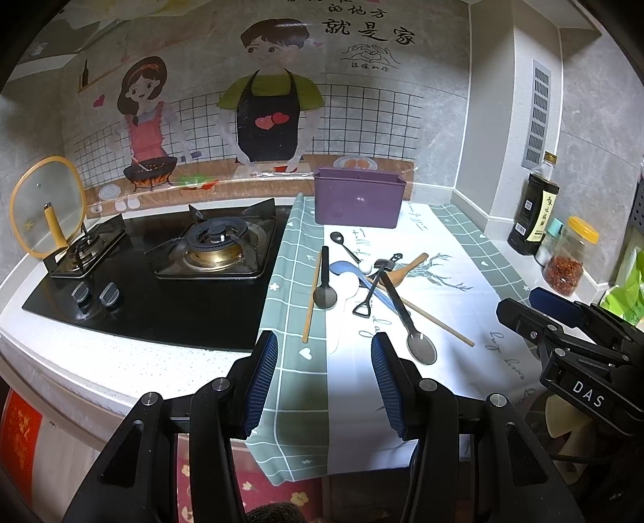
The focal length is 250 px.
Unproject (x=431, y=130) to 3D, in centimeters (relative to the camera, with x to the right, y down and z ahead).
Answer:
(29.8, -38.9, 55.3)

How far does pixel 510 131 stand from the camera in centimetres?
36.6

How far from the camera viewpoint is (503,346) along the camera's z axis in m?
0.269

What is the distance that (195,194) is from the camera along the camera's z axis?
626mm

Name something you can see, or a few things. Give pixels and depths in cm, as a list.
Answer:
- cloth (294, 282): 35.8 cm

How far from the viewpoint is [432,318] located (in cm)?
31.4

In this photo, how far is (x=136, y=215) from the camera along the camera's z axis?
59.9 cm

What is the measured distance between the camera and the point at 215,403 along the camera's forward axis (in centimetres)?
6.5

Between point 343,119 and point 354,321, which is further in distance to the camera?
point 343,119

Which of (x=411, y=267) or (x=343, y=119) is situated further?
(x=343, y=119)

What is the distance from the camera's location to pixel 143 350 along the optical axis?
0.251 meters

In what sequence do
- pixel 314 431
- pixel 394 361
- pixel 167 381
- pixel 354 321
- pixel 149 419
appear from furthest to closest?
pixel 354 321, pixel 167 381, pixel 314 431, pixel 394 361, pixel 149 419

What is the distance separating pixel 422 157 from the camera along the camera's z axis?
0.603m

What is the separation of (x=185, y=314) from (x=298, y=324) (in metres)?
0.161

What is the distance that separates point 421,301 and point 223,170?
592mm

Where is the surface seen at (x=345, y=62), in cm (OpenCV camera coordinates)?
(5.5, -51.6, 44.4)

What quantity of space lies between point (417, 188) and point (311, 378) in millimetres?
606

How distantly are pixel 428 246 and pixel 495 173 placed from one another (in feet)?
0.886
